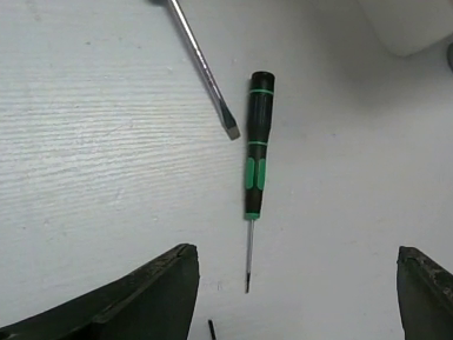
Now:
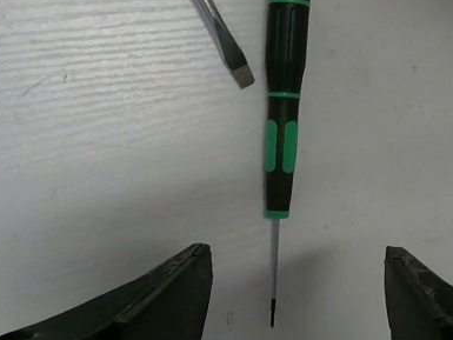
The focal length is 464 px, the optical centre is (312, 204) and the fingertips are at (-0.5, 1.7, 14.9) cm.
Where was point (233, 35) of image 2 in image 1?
[229, 109]
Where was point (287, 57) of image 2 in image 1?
[261, 122]
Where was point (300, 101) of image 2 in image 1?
[267, 148]
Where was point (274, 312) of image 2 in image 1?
[249, 283]
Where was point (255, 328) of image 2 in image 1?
[236, 293]
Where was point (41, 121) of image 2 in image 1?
[114, 151]
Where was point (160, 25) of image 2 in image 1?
[187, 101]
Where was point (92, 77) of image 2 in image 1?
[146, 127]
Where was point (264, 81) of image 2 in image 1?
[245, 136]
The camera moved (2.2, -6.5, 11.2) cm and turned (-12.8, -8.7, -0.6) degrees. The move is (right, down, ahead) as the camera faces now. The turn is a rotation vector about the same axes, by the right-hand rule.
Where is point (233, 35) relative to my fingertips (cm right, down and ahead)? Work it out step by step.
Same point in image 1: (229, 109)
Lens distortion: small
Corrected for the turn = (229, 109) rotated by (12.8, 8.7, 0.6) degrees = (299, -4)
Shift in x = 299 - 233 = 66 px
Pixels from centre = 299 - 312 = -13 px
Depth = (focal length * move right - pixels from centre * move ahead) / shift = (464 * 2.2 - (-13) * 11.2) / 66 = (1020.8 - (-145.6)) / 66 = 1166.4 / 66 = 17.7 cm
Right of the camera = (x - centre x) * depth / focal length = (233 - 312) * 17.7 / 464 = -3.0 cm
Down from the camera = (y - centre y) * depth / focal length = (35 - 204) * 17.7 / 464 = -6.4 cm
From the fingertips = (right, down, depth) - fingertips = (-3.0, -6.4, 17.7) - (-0.5, 1.7, 14.9) = (-2.5, -8.1, 2.8) cm
Between the fingers? no
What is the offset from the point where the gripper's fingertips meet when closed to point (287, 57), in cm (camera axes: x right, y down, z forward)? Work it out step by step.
Same point in image 1: (261, 122)
Lens distortion: small
Corrected for the turn = (261, 122) rotated by (12.8, 8.7, 0.6) degrees = (332, 9)
Shift in y = 9 - 57 = -48 px
Pixels from centre = 9 - 204 = -195 px
Depth = (focal length * move down - pixels from centre * move ahead) / shift = (464 * (-6.5) - (-195) * 11.2) / (-48) = (-3016 - (-2184)) / (-48) = -832 / (-48) = 17.3 cm
Right of the camera = (x - centre x) * depth / focal length = (287 - 312) * 17.3 / 464 = -0.9 cm
Down from the camera = (y - centre y) * depth / focal length = (57 - 204) * 17.3 / 464 = -5.5 cm
From the fingertips = (right, down, depth) - fingertips = (-0.9, -5.5, 17.3) - (-0.5, 1.7, 14.9) = (-0.4, -7.2, 2.4) cm
Between the fingers? no
